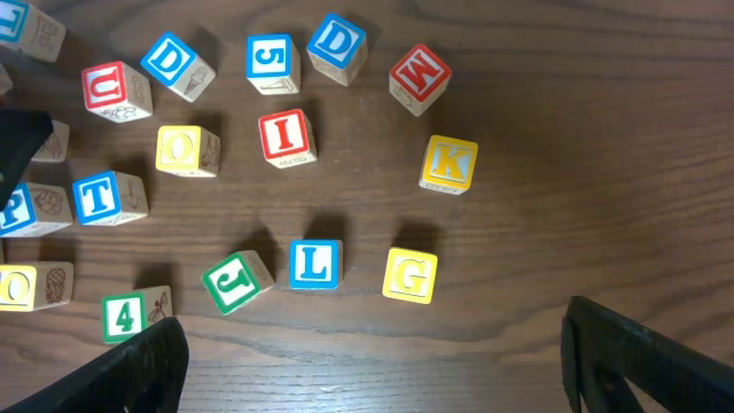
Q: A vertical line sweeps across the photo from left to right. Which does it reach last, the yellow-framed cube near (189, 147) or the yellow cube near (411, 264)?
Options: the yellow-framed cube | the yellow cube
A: the yellow cube
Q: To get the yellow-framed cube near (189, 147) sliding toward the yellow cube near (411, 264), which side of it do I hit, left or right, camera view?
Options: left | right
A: left
